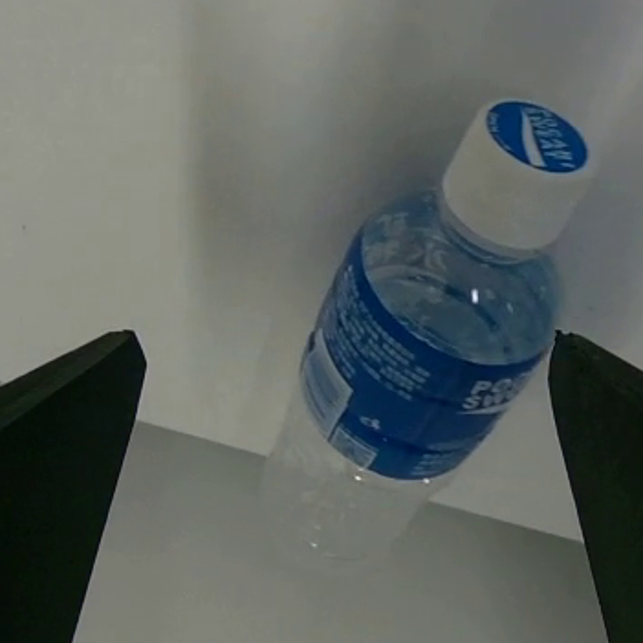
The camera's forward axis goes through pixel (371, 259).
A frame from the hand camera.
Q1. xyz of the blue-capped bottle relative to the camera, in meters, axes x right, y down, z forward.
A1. (0.016, 0.016, 0.182)

